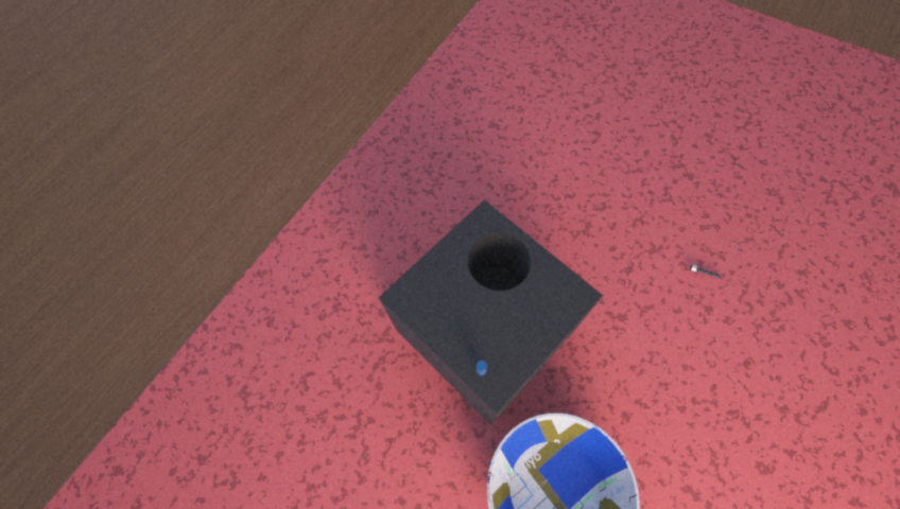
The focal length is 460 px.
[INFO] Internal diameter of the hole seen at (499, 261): 38 mm
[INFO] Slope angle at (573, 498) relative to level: 0 degrees
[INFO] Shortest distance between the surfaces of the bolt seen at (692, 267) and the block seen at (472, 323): 99 mm
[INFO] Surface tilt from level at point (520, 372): 0 degrees
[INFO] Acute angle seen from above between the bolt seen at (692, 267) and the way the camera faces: 64 degrees
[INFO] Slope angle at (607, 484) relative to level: 58 degrees
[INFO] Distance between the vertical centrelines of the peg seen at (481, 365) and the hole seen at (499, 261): 65 mm
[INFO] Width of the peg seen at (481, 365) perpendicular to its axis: 5 mm
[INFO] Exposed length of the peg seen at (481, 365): 13 mm
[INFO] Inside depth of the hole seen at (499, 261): 54 mm
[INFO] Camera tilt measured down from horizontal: 66 degrees
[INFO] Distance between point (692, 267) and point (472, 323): 189 mm
